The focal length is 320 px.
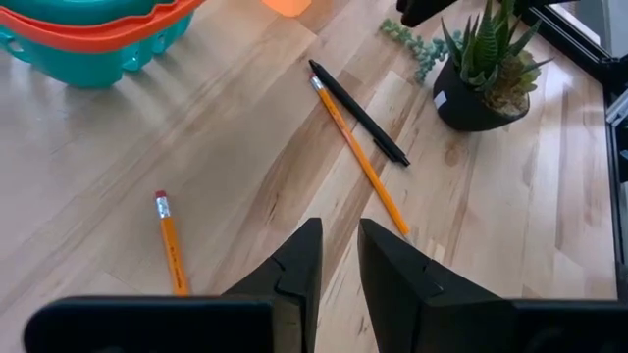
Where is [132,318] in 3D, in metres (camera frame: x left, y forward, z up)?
(0.020, 0.035, -0.015)

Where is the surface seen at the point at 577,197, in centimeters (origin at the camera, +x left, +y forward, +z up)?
(-35.0, 42.1, -2.4)

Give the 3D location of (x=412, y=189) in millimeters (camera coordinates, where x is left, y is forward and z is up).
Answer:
(-96, 316, -10)

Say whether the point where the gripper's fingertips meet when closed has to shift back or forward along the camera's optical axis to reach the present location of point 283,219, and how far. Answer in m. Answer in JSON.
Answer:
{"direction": "forward", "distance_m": 0.144}

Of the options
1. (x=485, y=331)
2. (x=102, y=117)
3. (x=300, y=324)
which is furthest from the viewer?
(x=102, y=117)

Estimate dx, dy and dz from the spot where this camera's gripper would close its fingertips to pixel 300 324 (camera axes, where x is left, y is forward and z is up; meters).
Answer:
(0.013, -0.049, -0.009)

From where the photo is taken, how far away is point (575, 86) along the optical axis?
1.834 feet

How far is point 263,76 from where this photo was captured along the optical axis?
30.5cm

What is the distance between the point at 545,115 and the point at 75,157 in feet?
1.905

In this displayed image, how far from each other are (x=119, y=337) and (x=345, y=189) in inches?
10.07

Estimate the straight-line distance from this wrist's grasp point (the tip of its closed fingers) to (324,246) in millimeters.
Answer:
152

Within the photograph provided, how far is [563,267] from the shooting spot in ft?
1.177

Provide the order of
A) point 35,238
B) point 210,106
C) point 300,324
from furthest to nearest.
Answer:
point 210,106 > point 35,238 > point 300,324

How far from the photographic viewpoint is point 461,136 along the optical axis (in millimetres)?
380

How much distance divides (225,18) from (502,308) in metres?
0.353

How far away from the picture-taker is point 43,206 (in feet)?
0.647

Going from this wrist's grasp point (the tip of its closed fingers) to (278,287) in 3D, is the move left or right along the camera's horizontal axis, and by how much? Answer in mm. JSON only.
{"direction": "left", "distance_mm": 18}

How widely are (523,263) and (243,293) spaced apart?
368 millimetres

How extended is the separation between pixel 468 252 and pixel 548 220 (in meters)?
0.147

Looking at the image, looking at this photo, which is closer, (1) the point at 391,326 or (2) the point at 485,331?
(2) the point at 485,331

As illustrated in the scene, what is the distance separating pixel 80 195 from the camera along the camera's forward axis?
0.207 metres

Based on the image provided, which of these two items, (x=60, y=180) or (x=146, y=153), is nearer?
(x=60, y=180)

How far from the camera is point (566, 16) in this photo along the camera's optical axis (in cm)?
62.3

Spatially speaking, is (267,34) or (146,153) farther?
(267,34)

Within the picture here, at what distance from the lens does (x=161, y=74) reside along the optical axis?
0.873 feet

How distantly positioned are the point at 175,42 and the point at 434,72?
30.8 centimetres

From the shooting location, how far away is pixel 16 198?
0.194 metres
